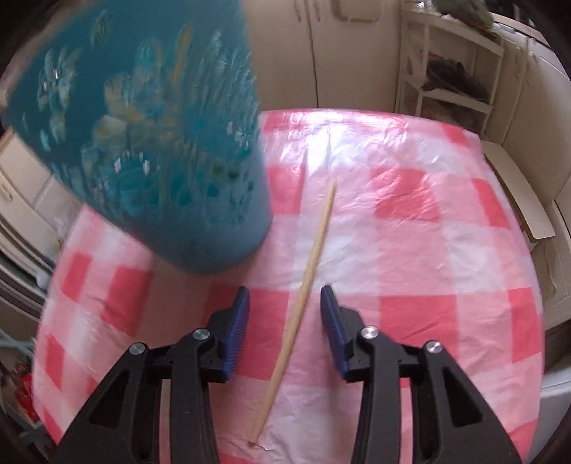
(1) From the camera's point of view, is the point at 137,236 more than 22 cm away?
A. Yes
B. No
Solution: B
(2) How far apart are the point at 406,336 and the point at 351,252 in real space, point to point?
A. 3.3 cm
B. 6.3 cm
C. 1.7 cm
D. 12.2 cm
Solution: B
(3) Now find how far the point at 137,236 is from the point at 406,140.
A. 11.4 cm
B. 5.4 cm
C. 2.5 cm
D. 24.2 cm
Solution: D
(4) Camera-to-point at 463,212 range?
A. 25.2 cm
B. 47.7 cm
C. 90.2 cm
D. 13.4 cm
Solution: D
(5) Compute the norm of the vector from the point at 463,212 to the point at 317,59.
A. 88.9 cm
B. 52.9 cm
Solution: A
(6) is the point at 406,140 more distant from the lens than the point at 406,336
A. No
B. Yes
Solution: B
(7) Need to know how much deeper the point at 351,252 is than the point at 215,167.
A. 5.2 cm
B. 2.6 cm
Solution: A
